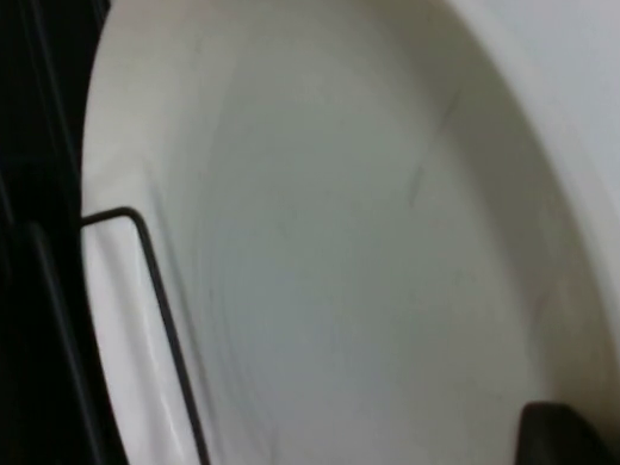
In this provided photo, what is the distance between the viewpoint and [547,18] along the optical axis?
269 mm

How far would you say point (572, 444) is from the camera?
97mm

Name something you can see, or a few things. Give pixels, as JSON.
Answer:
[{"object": "wire divider", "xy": [177, 354]}, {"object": "plate", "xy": [349, 260]}]

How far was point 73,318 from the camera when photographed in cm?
26.5

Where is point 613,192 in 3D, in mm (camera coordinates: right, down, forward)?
(110, -14, 264)

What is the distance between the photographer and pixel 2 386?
0.243 metres

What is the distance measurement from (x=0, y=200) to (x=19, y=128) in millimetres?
29

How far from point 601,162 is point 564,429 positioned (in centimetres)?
18.5

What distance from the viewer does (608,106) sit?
260mm

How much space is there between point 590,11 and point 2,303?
229mm

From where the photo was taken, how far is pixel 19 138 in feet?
0.860

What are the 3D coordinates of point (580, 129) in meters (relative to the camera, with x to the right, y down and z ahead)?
(0.099, -0.038, 0.267)

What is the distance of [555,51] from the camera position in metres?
0.268

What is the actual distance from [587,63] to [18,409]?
23.4cm

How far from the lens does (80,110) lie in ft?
0.913
